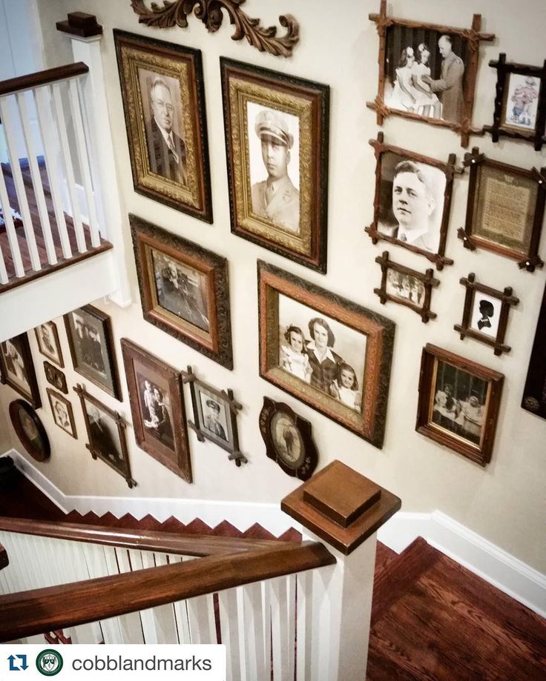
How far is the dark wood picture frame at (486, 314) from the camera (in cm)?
271.5
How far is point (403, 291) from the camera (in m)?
2.930
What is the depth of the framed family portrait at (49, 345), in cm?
553.9
